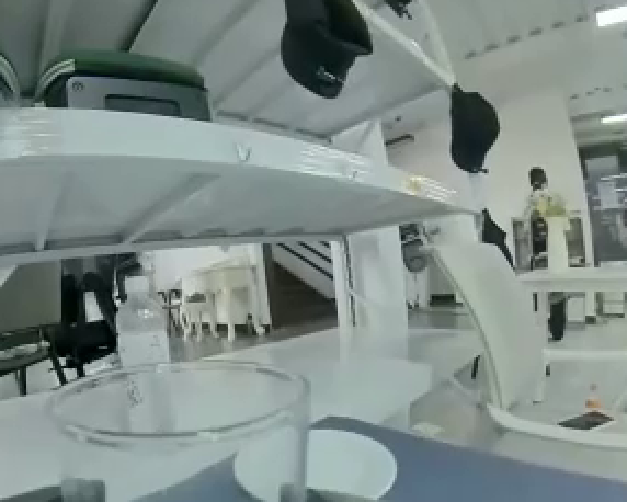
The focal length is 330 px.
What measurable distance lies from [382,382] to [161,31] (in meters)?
0.877

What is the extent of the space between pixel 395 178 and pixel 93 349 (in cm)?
154.9

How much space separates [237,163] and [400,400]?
503mm

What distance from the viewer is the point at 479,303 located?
66.9cm

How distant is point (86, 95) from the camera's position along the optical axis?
1.290ft

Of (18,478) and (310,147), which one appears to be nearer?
(18,478)

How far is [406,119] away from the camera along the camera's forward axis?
470.5cm

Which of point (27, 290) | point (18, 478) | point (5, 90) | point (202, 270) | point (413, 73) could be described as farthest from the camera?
point (202, 270)

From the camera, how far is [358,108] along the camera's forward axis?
1.300 m

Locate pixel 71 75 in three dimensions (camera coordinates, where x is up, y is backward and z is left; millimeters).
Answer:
(275, -379, 317)

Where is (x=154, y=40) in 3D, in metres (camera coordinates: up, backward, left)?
(0.510, -0.676, 0.324)

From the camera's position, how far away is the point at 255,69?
36.02 inches

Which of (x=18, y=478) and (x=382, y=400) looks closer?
(x=18, y=478)

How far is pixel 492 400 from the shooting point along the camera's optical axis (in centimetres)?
59.6

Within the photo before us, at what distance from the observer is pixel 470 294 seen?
2.167 ft

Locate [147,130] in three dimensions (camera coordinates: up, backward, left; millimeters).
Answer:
(126, -298, 153)

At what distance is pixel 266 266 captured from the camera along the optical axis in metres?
3.699

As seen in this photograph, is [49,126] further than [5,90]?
No

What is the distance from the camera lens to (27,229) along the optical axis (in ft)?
1.639

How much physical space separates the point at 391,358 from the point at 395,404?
0.245 meters

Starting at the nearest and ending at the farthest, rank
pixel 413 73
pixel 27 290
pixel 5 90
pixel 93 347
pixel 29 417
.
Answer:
pixel 5 90, pixel 29 417, pixel 27 290, pixel 413 73, pixel 93 347

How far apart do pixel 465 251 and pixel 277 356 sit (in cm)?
55.8

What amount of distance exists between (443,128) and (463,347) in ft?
14.646
